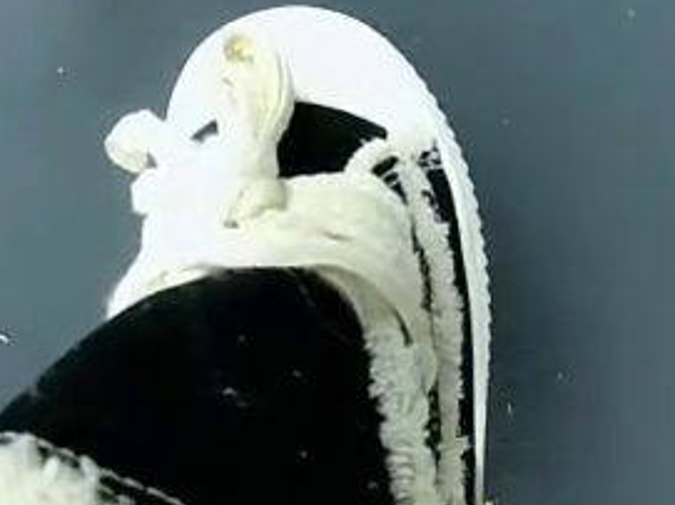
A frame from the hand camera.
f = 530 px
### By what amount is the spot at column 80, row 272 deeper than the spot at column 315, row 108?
Approx. 69 mm

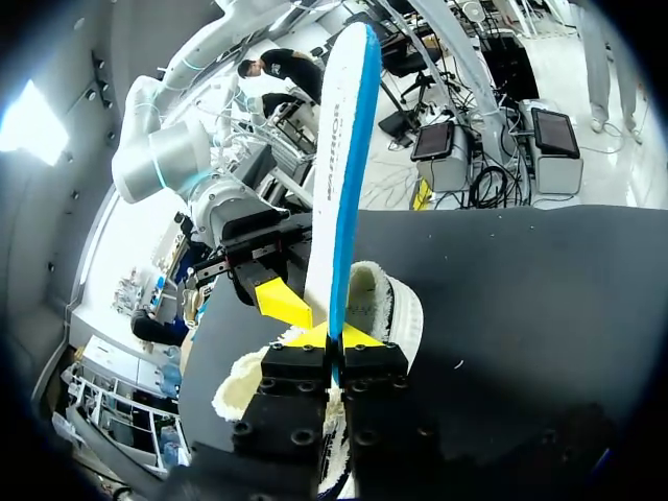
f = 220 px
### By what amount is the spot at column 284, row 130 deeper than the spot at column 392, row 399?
Approx. 2034 mm

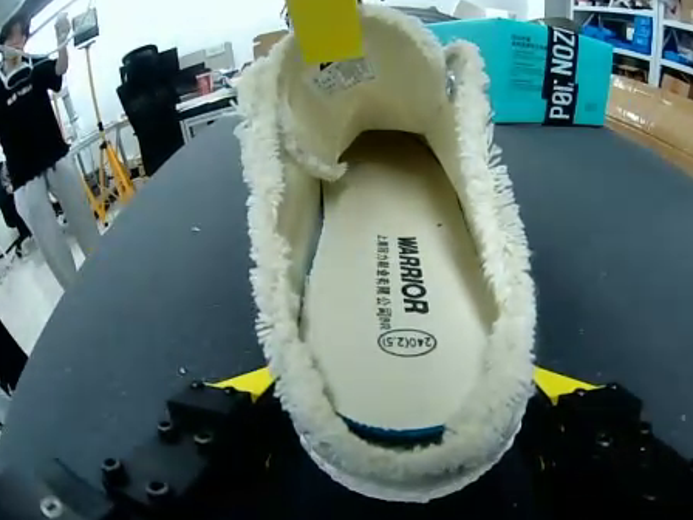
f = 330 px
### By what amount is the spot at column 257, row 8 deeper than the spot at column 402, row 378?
Approx. 2300 mm

